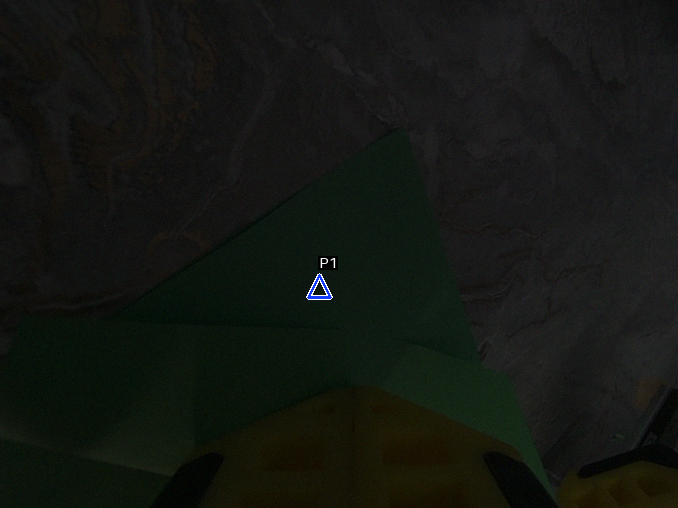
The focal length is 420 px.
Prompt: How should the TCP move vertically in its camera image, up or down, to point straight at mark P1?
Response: It has to go up to point at mark P1.

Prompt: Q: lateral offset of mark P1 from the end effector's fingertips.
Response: Roughly 0.6 cm to the left.

